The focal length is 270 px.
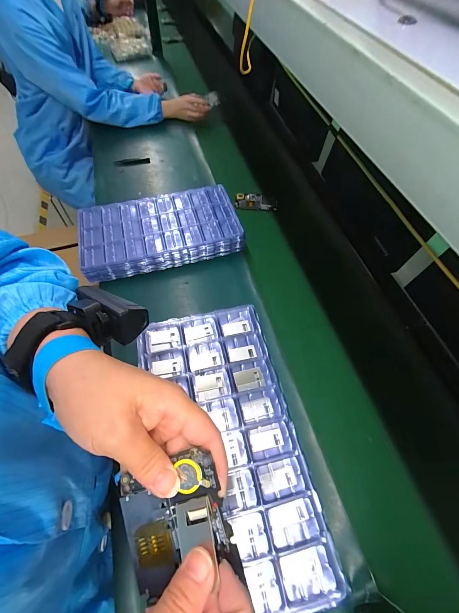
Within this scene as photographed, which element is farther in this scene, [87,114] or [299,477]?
[87,114]

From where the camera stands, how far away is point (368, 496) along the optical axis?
0.54 meters

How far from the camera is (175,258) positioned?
2.175 ft

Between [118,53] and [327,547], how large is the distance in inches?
72.61

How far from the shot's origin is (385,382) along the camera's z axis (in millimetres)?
614

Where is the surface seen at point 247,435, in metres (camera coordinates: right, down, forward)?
(0.025, 0.185, 0.390)

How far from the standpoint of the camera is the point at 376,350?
0.64 m

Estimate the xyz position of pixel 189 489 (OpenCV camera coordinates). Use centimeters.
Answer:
(-2.6, 11.6, 17.3)

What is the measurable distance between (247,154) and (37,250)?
93.4 cm

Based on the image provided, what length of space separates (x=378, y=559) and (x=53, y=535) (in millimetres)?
540

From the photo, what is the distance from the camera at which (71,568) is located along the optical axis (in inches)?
9.41

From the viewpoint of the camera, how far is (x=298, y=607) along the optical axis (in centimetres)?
29.9

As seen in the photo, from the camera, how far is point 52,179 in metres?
1.10

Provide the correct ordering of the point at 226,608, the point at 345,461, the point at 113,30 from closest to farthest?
the point at 226,608, the point at 345,461, the point at 113,30

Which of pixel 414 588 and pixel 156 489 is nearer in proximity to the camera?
pixel 156 489

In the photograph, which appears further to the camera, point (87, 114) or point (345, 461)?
point (87, 114)

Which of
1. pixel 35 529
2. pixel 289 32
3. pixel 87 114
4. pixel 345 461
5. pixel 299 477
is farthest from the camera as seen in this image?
pixel 87 114

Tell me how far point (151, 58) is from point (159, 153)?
2.453ft

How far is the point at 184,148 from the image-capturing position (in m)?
0.95

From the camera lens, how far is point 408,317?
606 millimetres

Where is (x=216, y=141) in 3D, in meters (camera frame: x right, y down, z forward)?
(-0.050, -0.621, 1.029)

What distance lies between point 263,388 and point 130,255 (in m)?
0.44

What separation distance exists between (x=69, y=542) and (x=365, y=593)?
16.03 inches
